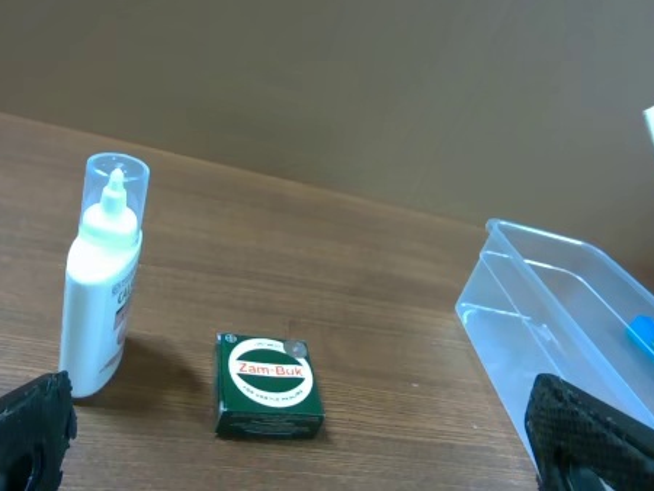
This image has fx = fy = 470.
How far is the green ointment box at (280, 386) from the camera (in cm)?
29.4
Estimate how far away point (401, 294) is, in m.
0.475
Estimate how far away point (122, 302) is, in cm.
24.8
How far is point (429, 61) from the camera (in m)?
0.569
